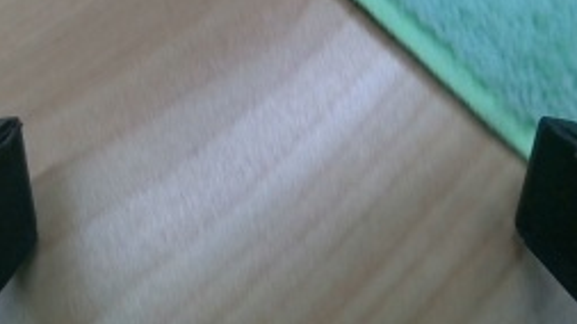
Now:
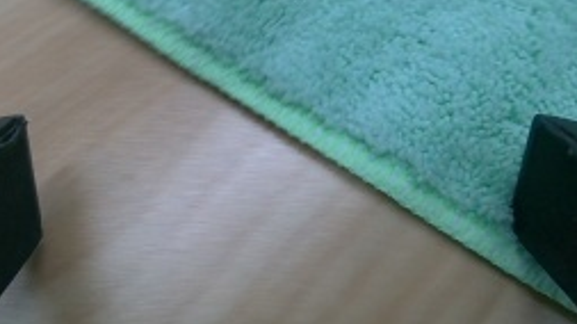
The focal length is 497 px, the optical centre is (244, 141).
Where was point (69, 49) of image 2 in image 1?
out of view
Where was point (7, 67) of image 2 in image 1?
out of view
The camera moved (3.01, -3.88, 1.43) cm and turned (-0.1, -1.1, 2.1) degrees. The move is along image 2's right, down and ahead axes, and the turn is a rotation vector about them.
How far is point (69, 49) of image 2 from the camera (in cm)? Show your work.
Match in image 1: out of view, so can't triangulate
Depth ≈ 11.3 cm
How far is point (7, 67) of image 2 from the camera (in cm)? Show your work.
Match in image 1: out of view, so can't triangulate
Depth ≈ 11.2 cm
